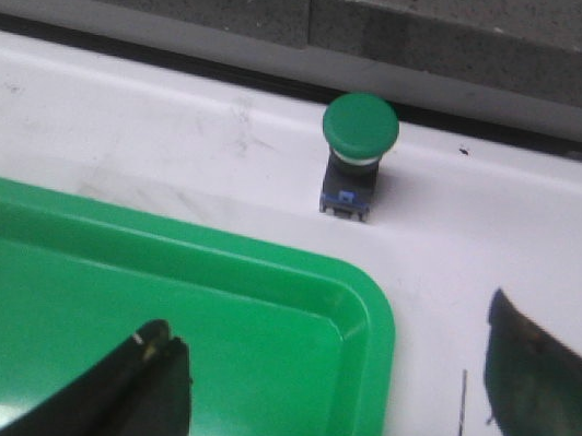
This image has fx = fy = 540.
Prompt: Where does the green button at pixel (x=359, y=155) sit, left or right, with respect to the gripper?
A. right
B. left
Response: A

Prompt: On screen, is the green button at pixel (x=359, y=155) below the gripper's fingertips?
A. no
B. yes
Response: A

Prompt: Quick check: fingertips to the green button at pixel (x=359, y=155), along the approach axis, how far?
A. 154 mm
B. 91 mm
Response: A

